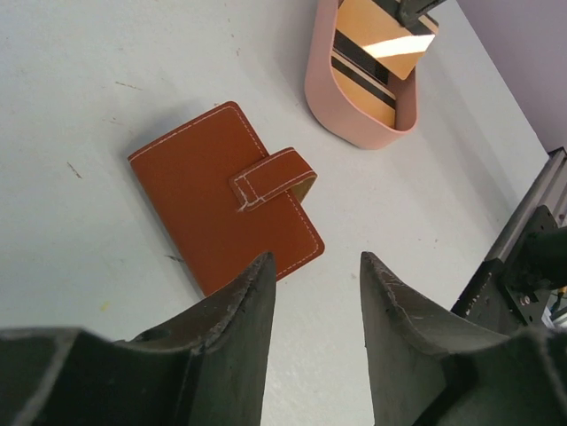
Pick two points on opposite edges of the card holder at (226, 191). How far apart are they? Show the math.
Physical size ~ 10.4 cm
Opposite edges: (194, 119), (283, 276)
Size in pixels = sqrt((283 - 194)**2 + (276 - 119)**2) = 180 px
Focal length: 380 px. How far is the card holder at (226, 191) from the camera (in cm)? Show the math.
Depth = focal length * physical size / size in pixels = 380 * 10.4 / 180 = 22.0 cm
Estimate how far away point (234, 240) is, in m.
0.215
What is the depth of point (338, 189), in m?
0.316
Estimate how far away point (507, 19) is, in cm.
63.7
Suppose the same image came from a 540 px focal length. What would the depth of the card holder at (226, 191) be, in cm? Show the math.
Depth = focal length * physical size / size in pixels = 540 * 10.4 / 180 = 31.2 cm
